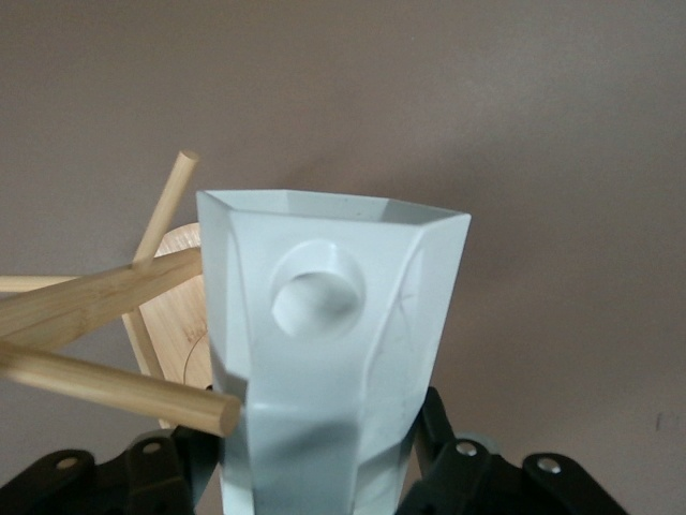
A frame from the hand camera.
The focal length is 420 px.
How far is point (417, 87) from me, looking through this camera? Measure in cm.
37.5 cm.
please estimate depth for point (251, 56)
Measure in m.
0.359 m.
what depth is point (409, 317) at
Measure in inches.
4.8 in.
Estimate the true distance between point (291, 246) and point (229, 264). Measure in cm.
1.8 cm.
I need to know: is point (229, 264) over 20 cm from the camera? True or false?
False.
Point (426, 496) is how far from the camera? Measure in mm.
86 mm.
